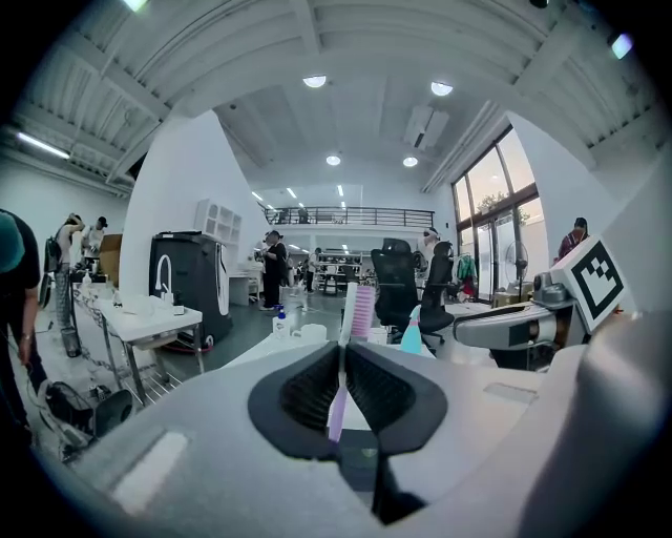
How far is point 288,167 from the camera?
5870 mm

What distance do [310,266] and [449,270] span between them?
4.515 m

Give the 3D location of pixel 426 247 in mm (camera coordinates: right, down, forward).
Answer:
(1422, -277, 2353)

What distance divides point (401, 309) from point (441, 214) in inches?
229.61

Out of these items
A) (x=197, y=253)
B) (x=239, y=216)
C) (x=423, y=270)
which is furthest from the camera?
(x=239, y=216)

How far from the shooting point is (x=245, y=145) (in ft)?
15.967

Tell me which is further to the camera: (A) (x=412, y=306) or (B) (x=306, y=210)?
(B) (x=306, y=210)

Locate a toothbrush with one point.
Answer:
[357, 312]

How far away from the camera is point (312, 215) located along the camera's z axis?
260.89 inches

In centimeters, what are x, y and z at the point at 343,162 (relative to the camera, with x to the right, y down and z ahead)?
(22.4, -409.0, 570.4)

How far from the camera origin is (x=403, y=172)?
5758 millimetres

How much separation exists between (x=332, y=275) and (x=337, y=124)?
16.855 ft

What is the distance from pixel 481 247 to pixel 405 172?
4109mm

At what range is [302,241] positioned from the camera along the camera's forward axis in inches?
256.37

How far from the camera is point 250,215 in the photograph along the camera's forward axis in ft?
11.760

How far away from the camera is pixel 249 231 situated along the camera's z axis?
357.5 cm

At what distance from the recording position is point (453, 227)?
4.891m

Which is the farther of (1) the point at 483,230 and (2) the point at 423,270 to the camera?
(1) the point at 483,230
